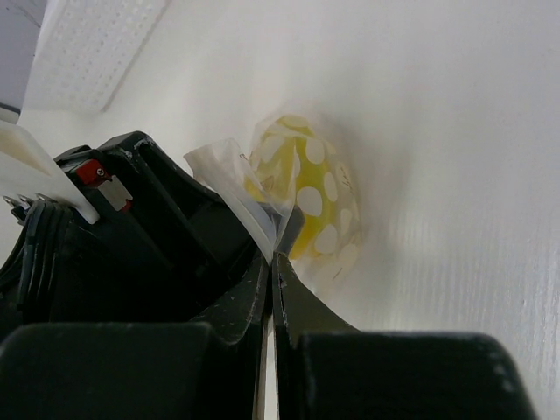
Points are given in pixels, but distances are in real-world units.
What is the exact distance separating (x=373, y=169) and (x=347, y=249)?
0.190ft

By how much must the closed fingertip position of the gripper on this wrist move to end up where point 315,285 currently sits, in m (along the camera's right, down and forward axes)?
(0.029, 0.032, 0.098)

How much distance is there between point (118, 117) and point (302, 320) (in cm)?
37.6

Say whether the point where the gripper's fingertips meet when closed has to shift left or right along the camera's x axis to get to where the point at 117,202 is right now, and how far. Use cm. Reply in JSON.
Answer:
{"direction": "left", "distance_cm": 4.6}

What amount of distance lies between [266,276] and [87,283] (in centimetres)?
5.7

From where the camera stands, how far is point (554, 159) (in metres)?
0.187

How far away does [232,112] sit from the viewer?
301mm

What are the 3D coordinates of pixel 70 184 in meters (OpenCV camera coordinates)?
(-0.062, -0.009, 0.101)

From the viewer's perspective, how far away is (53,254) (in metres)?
0.104

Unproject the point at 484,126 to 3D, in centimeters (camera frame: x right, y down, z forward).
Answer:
(12.3, -5.2, 20.4)

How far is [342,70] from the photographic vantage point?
253mm

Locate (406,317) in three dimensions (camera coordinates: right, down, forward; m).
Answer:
(0.081, 0.067, 0.218)

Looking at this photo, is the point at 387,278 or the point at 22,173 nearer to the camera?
the point at 22,173

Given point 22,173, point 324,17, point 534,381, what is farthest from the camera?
point 324,17

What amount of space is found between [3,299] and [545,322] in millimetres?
244

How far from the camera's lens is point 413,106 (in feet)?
0.741

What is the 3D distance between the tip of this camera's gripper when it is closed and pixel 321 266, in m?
0.094

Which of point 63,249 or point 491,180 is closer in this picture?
point 63,249

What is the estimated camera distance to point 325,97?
25.8 cm

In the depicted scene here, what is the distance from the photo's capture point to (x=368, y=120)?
240 mm

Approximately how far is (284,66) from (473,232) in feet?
0.616

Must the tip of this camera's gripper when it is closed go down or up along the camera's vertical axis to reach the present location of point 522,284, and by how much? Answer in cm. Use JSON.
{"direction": "down", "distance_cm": 2.0}

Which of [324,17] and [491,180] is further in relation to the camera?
[324,17]

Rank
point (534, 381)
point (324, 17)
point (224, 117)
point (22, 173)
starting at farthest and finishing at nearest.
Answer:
point (224, 117) > point (324, 17) > point (534, 381) > point (22, 173)

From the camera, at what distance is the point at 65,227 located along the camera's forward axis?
0.105 metres

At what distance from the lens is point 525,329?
0.615ft

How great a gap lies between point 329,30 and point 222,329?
255 mm
